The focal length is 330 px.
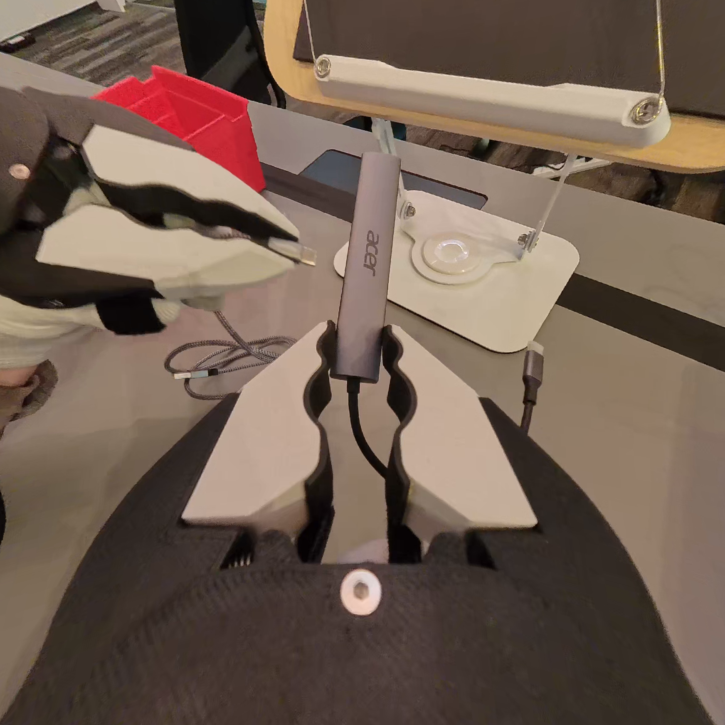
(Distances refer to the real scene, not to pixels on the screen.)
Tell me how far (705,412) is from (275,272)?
0.336 m

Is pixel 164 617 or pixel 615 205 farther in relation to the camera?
pixel 615 205

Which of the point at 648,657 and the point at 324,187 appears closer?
the point at 648,657

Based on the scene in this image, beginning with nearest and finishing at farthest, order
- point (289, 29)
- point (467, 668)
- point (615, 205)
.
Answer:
1. point (467, 668)
2. point (289, 29)
3. point (615, 205)

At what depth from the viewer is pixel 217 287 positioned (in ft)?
0.465

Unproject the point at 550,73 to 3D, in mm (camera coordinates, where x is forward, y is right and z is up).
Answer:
(187, 104, 162)

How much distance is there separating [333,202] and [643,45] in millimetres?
328

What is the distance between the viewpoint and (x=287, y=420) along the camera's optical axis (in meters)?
0.085

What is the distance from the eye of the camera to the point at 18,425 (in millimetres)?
317

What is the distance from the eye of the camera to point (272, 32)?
0.829 ft

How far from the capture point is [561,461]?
0.257m

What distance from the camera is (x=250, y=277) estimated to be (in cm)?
14.3

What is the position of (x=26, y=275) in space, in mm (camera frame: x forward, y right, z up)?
(121, -123, 32)

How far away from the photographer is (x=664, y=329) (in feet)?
0.990

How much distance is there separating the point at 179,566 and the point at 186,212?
147 mm

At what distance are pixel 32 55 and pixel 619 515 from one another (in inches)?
204.32

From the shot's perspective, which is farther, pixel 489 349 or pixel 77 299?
pixel 489 349

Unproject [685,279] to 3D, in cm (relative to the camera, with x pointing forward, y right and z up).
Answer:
(32.6, 31.1, 8.0)

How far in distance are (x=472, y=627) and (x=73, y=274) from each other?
16.1 centimetres

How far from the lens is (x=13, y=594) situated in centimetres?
24.7

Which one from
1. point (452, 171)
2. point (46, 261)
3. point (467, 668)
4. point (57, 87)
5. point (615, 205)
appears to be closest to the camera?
point (467, 668)

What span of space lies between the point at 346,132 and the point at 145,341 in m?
0.429

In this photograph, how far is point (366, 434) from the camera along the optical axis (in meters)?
0.282
